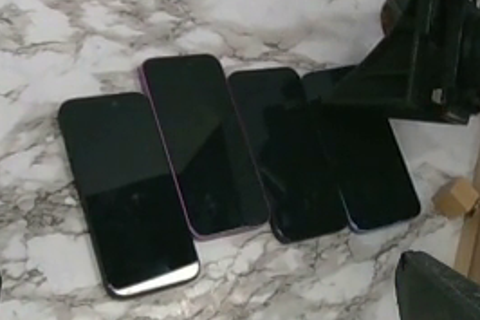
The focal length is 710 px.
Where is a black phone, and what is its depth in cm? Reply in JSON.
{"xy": [269, 100], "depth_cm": 58.3}
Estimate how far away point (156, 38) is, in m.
0.567
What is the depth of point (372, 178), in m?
0.605
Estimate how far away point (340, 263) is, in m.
0.566
